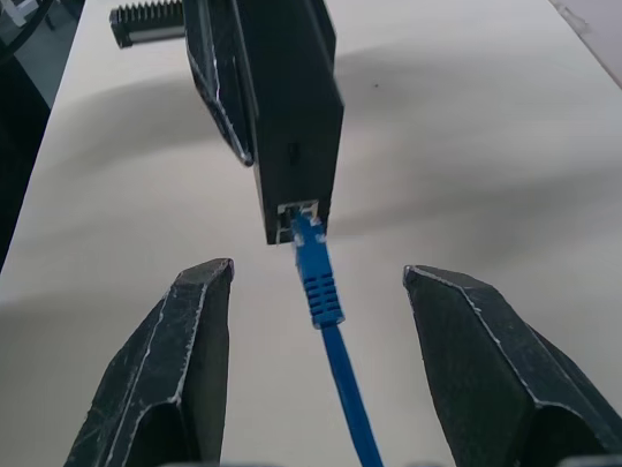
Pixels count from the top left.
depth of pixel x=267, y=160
100 mm.
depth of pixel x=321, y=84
99 mm.
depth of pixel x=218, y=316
81 mm.
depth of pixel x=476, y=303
76 mm.
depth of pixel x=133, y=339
67 mm.
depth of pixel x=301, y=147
101 mm.
